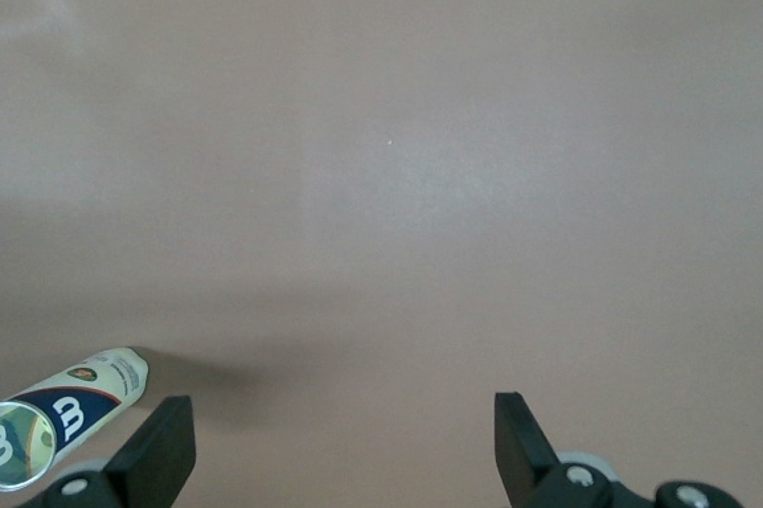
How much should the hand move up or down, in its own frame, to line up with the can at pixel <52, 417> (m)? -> It's 0.147 m down in the gripper's frame.
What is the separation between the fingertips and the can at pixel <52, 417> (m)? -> 0.408 m in a straight line.
